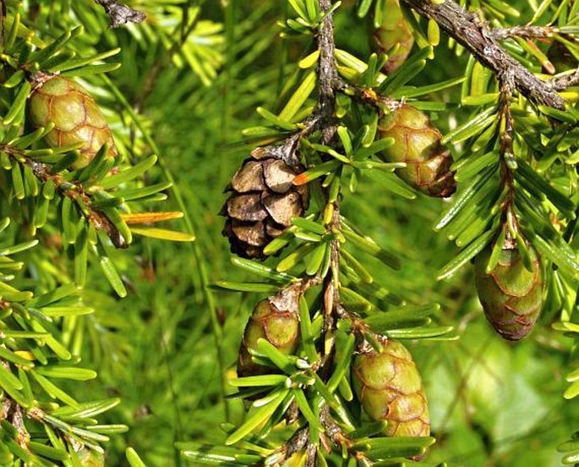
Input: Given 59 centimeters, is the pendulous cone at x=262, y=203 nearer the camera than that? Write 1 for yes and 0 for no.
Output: 1
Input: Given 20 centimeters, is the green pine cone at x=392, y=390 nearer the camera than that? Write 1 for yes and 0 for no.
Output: 0
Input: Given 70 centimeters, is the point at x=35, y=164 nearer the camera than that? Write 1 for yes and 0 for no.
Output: 1
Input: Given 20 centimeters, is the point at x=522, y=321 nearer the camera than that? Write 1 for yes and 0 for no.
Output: 0
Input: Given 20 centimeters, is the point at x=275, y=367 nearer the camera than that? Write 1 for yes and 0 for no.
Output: 0
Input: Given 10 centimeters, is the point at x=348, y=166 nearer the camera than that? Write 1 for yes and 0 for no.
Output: 0
